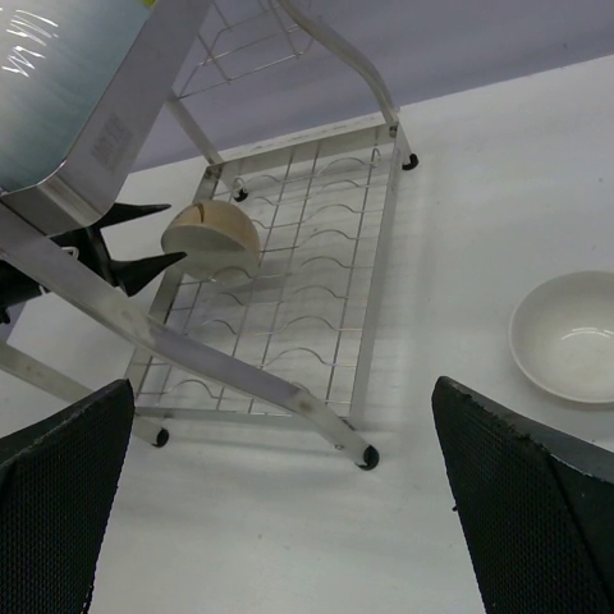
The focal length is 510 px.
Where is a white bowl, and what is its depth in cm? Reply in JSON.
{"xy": [594, 333], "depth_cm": 43.2}
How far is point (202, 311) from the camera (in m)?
0.607
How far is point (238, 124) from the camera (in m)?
0.819
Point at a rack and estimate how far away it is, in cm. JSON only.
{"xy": [342, 175], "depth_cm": 64.0}
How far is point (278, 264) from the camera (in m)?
0.593
